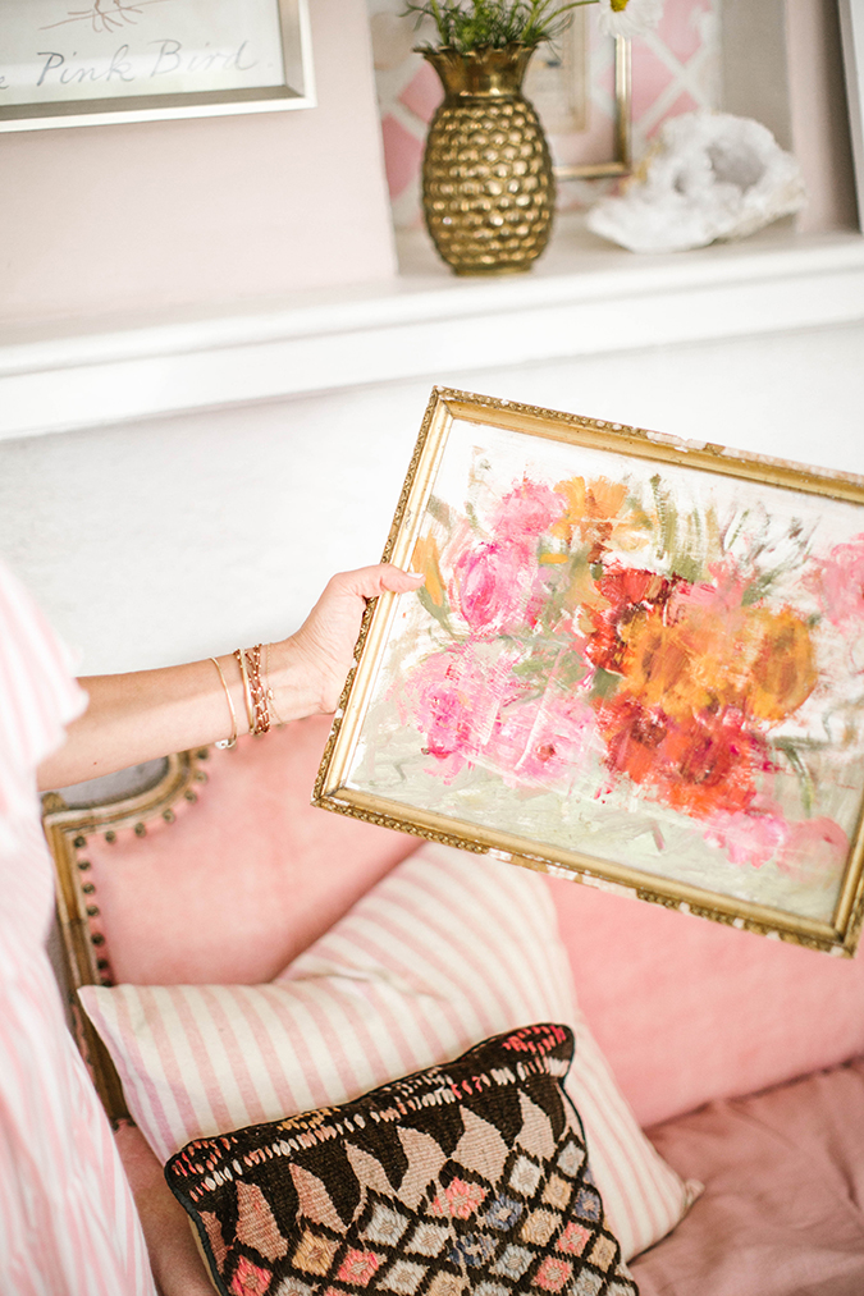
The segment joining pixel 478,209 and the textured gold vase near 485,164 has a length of 3.6 cm.
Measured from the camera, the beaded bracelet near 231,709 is 96.2 cm away.
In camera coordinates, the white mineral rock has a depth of 115.6 cm.
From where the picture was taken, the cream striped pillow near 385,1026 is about 100.1 cm away.
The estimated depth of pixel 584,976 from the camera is 116.4 cm.
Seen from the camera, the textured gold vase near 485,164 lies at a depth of 103.0 cm.
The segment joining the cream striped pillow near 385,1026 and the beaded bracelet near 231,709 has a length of 28.2 cm.
